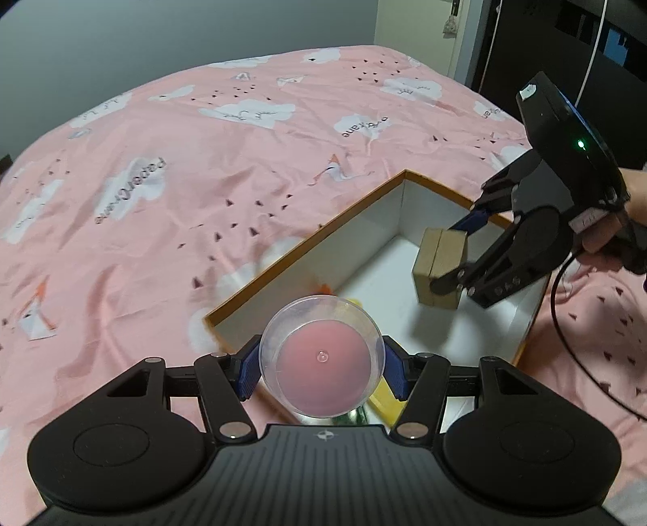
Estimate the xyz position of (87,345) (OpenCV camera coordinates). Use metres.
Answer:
(-0.277, 0.089, 0.264)

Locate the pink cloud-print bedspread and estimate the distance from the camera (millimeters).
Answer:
[182, 182], 462 millimeters

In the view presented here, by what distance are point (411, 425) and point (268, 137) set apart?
0.599 metres

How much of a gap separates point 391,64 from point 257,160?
0.771 metres

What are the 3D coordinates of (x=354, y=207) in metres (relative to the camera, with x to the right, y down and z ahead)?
(0.032, -0.067, 0.318)

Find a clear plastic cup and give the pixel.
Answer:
(322, 356)

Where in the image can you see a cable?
[558, 329]

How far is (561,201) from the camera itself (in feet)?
0.486

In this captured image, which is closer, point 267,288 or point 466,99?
point 267,288

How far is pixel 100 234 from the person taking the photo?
41.0 cm

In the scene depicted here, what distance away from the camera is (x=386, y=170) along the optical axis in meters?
0.463

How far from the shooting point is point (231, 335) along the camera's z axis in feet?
0.857

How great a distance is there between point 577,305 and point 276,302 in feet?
1.270

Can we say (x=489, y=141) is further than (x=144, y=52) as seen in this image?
No

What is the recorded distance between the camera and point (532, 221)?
0.549 ft

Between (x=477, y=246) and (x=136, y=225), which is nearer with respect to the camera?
(x=477, y=246)

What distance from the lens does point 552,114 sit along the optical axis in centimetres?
10.9

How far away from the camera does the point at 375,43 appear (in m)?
2.110

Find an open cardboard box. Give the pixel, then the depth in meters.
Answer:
[356,211], 0.323 meters

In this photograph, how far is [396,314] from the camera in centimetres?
35.8

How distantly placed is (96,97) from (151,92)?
977 millimetres
